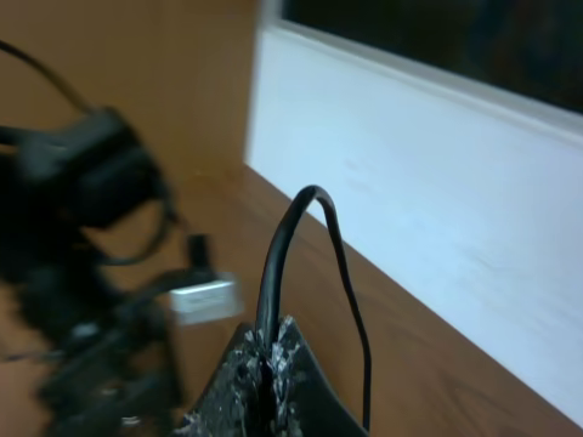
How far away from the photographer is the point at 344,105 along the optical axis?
78.8cm

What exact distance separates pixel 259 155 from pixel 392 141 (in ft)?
1.421

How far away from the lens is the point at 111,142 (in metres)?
0.238

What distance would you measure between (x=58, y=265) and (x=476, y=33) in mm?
626

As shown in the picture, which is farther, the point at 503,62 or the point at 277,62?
the point at 277,62

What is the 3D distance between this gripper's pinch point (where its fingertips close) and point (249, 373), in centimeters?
2.7

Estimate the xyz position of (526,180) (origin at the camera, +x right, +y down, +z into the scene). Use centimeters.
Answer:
(32.3, -5.3, 57.0)

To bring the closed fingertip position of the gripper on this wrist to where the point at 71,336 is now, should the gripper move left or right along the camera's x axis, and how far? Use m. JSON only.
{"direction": "left", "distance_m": 0.127}

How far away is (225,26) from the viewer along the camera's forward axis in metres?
0.832

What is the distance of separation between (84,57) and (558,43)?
73.9 centimetres

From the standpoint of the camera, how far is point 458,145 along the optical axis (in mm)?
631

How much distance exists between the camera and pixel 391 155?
0.731 meters

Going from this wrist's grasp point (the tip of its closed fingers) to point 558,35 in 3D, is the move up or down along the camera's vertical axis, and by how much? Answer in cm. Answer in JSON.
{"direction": "up", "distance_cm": 26.6}

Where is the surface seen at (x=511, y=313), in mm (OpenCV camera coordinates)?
(337, 146, 633)

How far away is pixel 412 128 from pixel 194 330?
0.493 meters

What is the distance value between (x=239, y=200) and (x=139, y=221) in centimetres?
24.6

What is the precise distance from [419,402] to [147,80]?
2.484ft

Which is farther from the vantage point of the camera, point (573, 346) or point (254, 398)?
point (573, 346)

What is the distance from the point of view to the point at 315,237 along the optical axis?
878mm

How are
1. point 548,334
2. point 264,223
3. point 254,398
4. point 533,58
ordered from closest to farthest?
point 254,398 < point 533,58 < point 548,334 < point 264,223

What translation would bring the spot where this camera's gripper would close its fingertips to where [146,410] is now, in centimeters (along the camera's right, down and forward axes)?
(-7.3, 7.3, 11.9)

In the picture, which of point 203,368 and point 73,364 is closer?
point 73,364

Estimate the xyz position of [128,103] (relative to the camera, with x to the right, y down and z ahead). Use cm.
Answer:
(-33.8, -23.8, 78.7)

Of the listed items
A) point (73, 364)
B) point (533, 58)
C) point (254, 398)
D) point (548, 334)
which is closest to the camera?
point (254, 398)

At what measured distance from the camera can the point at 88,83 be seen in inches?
28.17

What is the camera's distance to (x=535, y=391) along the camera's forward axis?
0.632 metres

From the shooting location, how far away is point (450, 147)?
64.2 centimetres
